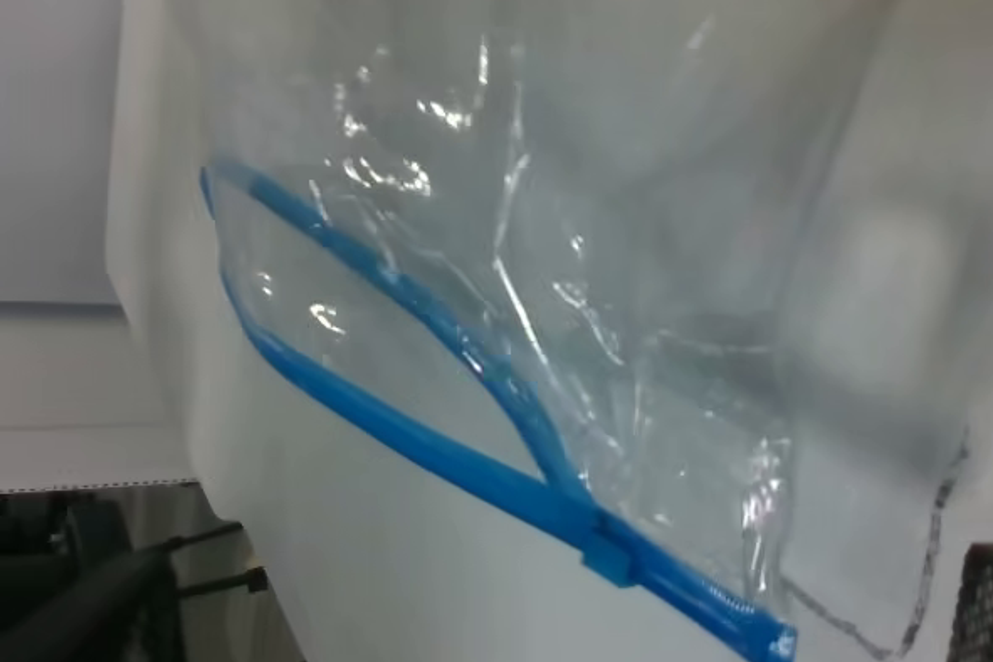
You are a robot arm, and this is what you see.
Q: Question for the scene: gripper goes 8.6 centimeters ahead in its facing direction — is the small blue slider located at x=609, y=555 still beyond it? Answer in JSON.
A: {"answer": false}
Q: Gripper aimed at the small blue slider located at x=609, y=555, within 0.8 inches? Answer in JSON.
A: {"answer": false}
